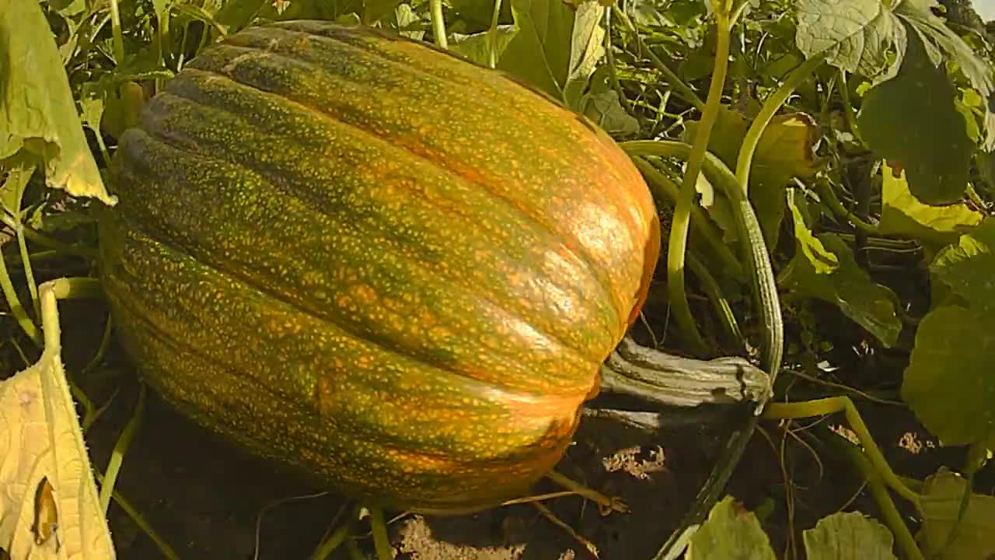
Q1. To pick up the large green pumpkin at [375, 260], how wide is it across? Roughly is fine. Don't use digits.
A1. thirty-one centimetres

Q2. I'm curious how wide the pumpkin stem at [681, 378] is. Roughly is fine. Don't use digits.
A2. four centimetres

